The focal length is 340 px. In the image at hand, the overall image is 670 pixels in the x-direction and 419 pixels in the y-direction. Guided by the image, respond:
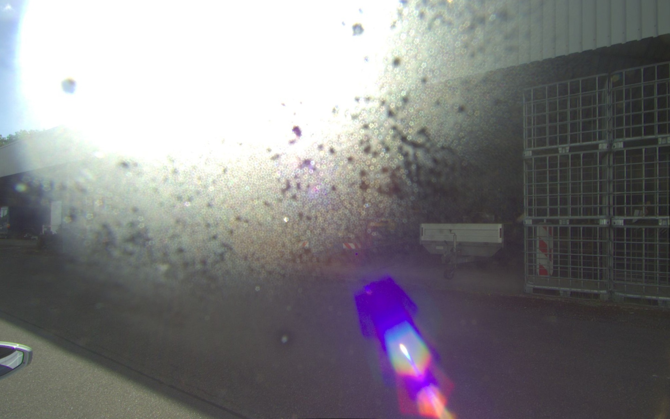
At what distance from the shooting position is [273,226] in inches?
439

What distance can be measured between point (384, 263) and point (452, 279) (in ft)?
9.52

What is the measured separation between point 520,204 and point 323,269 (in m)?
10.6

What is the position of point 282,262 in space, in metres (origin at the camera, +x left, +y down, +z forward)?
(1.59, 1.35, 10.36)

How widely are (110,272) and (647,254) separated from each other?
11.7 meters

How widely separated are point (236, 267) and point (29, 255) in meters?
9.86

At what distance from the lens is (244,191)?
29967 mm

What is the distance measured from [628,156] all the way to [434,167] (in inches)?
626

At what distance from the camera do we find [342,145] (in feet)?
56.4

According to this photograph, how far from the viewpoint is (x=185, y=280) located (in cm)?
792

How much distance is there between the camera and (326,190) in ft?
39.1

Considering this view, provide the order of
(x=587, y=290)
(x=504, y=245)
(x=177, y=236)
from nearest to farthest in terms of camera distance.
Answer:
1. (x=587, y=290)
2. (x=504, y=245)
3. (x=177, y=236)

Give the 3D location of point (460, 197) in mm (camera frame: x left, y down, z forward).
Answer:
(-7426, -1033, 20316)

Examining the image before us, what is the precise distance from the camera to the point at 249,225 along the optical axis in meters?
11.7

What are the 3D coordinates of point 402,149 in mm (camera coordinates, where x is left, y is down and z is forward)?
(-3416, -3231, 17471)

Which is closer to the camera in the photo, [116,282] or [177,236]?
[116,282]

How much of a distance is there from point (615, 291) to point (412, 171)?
16.7m

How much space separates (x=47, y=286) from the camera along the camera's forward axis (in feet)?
24.4

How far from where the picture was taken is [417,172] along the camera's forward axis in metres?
21.7

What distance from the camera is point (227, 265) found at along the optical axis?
9.82 metres

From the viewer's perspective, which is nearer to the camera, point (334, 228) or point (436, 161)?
point (334, 228)

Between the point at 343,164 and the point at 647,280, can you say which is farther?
the point at 343,164

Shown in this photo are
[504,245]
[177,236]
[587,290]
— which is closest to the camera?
[587,290]
